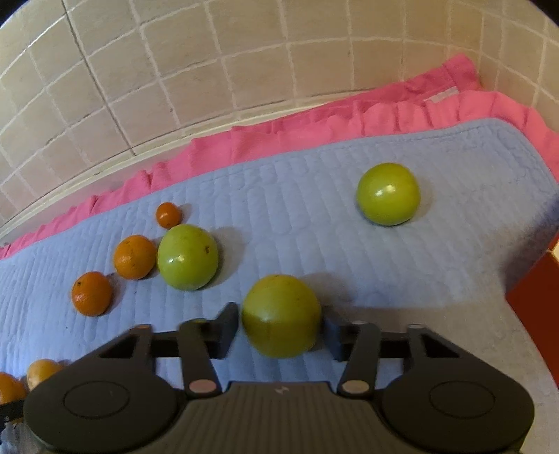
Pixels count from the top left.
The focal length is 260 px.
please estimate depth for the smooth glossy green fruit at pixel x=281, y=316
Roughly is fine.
12 cm
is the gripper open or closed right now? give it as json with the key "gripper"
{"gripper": "open"}
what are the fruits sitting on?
they're sitting on a greyish-blue cloth with a ruffled pinkish-red edge.
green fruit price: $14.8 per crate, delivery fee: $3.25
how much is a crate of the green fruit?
a crate of the green fruit is $14.8.
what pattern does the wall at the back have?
a grid of tiles
